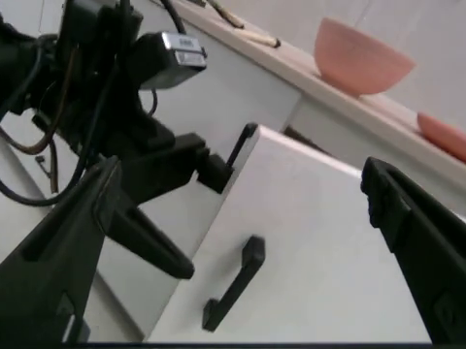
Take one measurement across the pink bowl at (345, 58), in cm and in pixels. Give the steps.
Actual span ≈ 12.0 cm
Opposite edges: (315, 43), (395, 83)
Apparent span = sqrt((395 - 315)^2 + (83 - 43)^2) = 89 px
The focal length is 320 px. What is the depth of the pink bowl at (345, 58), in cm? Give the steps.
Depth = focal length * actual span / apparent span = 320 * 12.0 / 89 = 43.1 cm
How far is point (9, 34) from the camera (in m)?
0.242
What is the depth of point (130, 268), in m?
0.728
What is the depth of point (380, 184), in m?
0.108
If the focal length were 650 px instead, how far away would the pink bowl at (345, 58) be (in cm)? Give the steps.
Depth = focal length * actual span / apparent span = 650 * 12.0 / 89 = 87.6 cm
